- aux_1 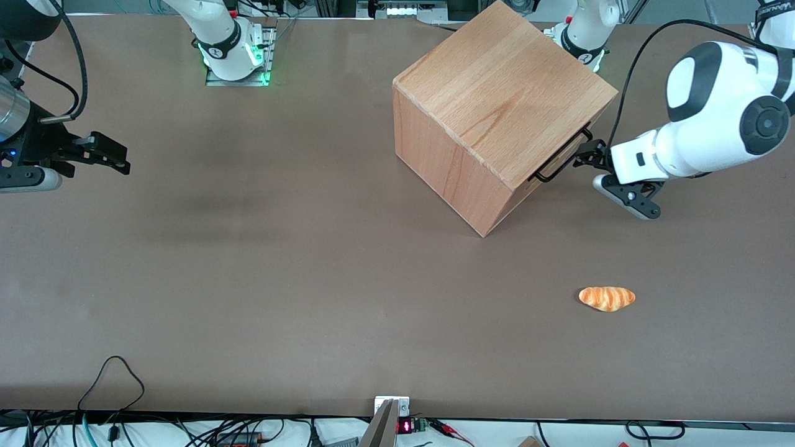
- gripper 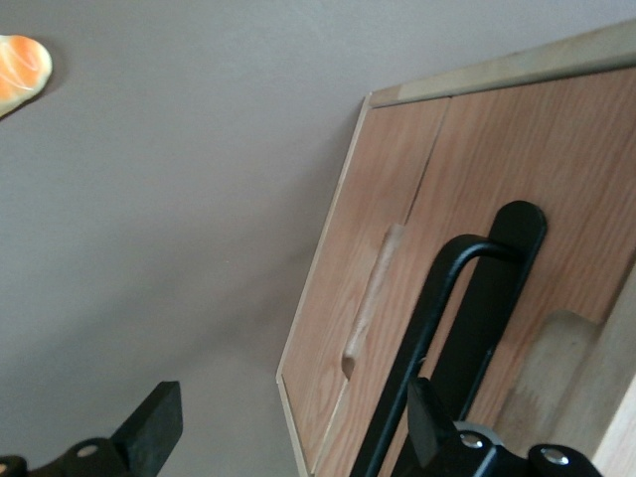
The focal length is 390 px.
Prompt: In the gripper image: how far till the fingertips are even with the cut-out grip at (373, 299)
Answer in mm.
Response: Measured along the approach axis, the fingertips are short of the cut-out grip at (373, 299) by 105 mm.

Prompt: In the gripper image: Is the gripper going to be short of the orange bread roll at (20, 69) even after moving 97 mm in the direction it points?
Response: Yes.

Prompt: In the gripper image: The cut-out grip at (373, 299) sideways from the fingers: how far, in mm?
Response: The lateral offset of the cut-out grip at (373, 299) from the gripper fingertips is 49 mm to the right.

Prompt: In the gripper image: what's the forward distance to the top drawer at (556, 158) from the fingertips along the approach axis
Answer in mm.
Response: Looking down the gripper's axis, the fingertips are behind the top drawer at (556, 158) by 9 mm.

